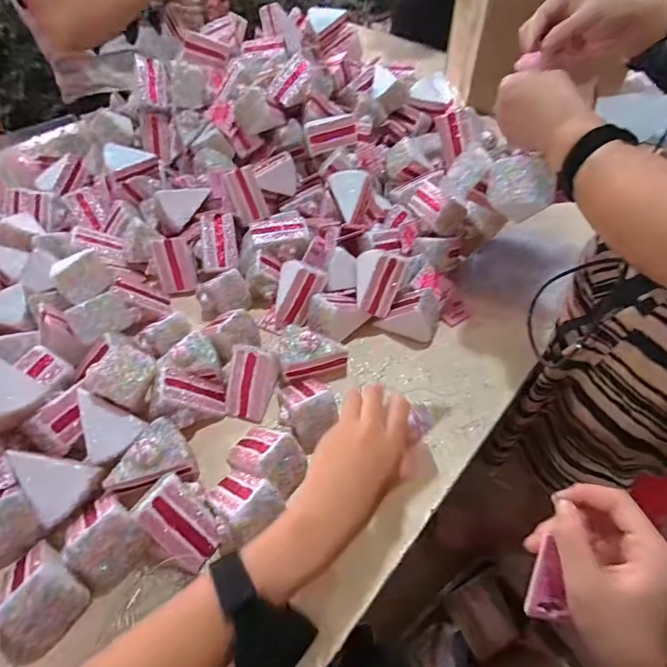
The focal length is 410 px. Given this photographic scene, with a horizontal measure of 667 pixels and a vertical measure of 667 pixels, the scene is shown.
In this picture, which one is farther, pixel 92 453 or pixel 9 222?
pixel 9 222

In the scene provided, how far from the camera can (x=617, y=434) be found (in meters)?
0.499

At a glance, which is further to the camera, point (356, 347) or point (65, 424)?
point (356, 347)

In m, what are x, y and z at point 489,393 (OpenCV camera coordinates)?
(0.205, 0.079, 0.539)

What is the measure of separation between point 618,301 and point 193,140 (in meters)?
0.702

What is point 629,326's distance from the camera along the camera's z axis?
0.442m

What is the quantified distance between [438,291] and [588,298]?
18.7 centimetres

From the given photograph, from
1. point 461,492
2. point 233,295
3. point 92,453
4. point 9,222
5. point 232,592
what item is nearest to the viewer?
point 232,592

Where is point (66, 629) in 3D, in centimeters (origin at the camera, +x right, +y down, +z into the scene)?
(-24.6, 27.3, 38.0)

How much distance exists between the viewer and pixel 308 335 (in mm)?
522

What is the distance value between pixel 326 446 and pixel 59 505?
0.282 metres

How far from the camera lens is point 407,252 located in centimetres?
65.4

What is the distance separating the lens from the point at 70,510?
16.07 inches

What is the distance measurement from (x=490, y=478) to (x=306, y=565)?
0.992 meters

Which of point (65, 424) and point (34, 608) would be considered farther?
point (65, 424)

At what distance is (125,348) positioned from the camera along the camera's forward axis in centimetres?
48.1

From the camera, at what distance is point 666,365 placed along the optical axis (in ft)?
1.410

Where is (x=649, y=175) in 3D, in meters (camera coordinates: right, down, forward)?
(0.254, -0.127, 0.331)

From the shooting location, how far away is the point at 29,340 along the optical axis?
0.520 meters

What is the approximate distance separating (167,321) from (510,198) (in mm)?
444

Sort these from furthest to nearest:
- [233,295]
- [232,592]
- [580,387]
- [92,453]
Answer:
[233,295] → [580,387] → [92,453] → [232,592]

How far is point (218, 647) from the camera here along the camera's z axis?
270mm

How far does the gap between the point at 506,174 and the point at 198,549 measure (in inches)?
20.11
